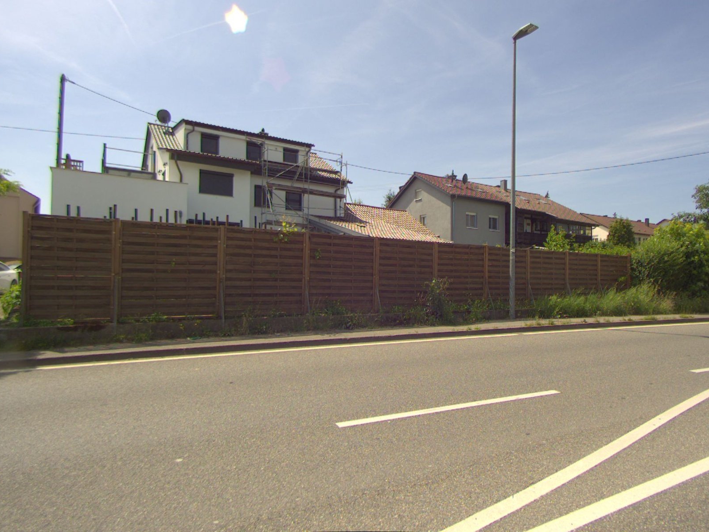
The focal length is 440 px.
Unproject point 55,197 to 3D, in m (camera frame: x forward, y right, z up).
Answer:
(17.29, -11.59, 2.56)

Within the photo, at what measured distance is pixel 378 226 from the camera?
25.0 m

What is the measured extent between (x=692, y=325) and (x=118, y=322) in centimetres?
1422

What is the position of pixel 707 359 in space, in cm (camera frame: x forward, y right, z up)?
(727, 603, -154)

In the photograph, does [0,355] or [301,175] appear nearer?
[0,355]

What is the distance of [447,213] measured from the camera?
35.9 meters

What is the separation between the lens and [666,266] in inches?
629

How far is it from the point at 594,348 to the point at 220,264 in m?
7.51

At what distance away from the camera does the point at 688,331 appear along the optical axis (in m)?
10.6

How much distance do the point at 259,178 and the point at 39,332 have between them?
19.8m

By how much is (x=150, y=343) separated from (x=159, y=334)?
82cm

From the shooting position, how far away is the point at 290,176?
27129mm

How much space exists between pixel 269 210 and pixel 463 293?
1653cm

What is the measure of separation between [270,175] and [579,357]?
22219 millimetres

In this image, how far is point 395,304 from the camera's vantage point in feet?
36.5

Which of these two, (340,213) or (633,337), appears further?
(340,213)

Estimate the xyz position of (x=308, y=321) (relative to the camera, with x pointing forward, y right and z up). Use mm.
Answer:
(9623, -1010, -1176)

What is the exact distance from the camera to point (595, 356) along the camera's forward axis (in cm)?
735

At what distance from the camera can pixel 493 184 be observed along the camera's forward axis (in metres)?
44.8

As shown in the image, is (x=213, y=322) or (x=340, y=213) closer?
(x=213, y=322)

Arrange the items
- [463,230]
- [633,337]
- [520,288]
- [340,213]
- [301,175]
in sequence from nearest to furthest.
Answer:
[633,337] < [520,288] < [301,175] < [340,213] < [463,230]

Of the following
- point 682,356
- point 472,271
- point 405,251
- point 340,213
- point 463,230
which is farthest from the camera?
point 463,230

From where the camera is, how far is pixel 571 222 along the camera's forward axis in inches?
1600
